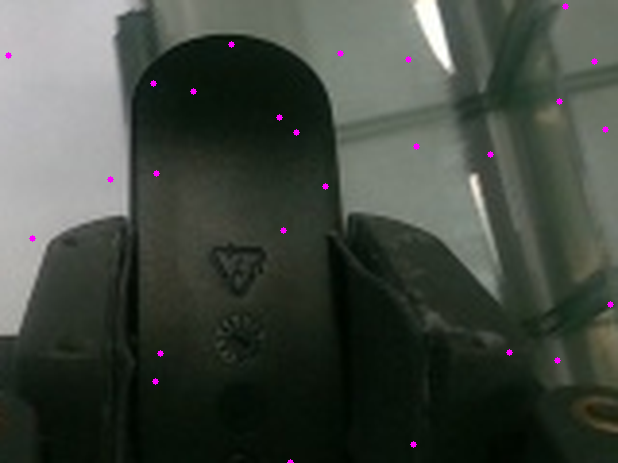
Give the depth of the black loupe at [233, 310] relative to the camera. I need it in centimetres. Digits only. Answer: 9.5
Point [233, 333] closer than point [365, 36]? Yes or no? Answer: Yes.
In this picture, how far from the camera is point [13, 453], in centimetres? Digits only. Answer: 6.6
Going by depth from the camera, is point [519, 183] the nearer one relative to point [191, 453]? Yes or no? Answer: No.
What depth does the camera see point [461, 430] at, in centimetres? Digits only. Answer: 7.7
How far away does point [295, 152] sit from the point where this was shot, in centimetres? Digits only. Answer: 10.3
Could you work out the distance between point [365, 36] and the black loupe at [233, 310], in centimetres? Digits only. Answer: 11.3
